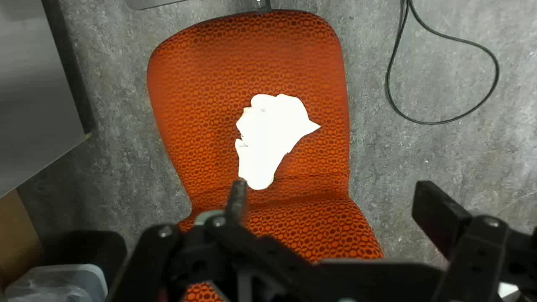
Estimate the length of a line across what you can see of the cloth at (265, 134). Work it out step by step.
Real size ≈ 24.9 cm
Edges: (238, 167), (298, 98)
Size in the image = √((298 - 238)² + (167 - 98)²) = 91 px
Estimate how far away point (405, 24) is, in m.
1.143
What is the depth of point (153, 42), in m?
1.277
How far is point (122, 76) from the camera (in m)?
1.347
